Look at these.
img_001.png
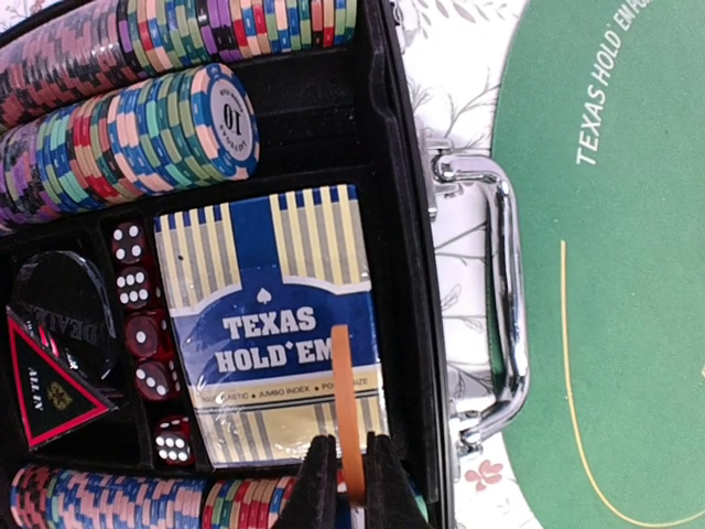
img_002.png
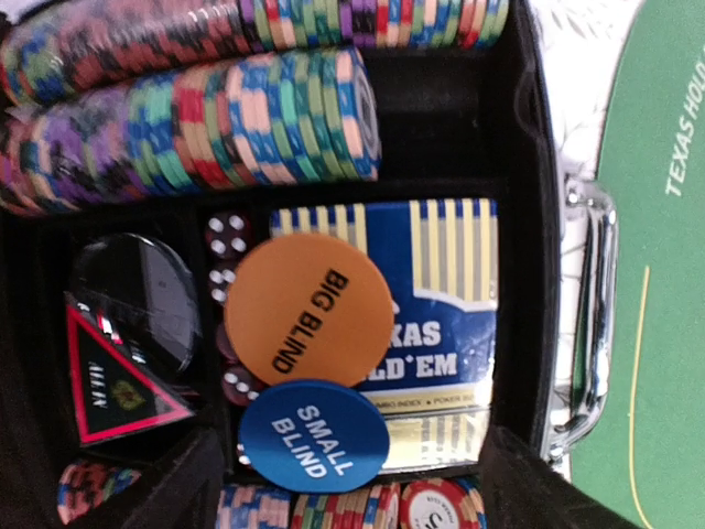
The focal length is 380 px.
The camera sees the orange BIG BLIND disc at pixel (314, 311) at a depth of 103 mm.
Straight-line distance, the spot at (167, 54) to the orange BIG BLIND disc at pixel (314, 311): 92 mm.
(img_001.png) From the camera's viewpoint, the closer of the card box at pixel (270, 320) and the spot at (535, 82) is the card box at pixel (270, 320).
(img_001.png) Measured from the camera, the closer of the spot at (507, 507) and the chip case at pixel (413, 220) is the chip case at pixel (413, 220).
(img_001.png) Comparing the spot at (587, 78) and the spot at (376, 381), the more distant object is the spot at (587, 78).
